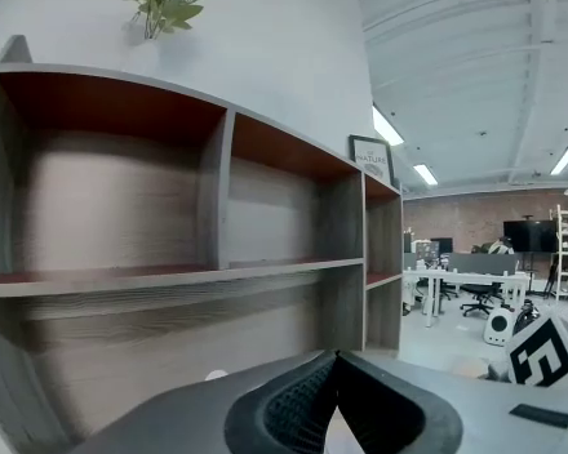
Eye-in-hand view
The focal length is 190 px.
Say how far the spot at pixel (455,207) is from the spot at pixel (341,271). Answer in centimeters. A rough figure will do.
620 centimeters
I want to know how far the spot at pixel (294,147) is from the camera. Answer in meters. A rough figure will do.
0.36 meters
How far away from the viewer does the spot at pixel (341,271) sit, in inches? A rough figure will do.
18 inches
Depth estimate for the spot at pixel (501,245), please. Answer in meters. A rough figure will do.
1.47 meters
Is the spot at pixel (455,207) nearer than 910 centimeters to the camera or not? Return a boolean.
true
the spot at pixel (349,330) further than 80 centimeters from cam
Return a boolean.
false
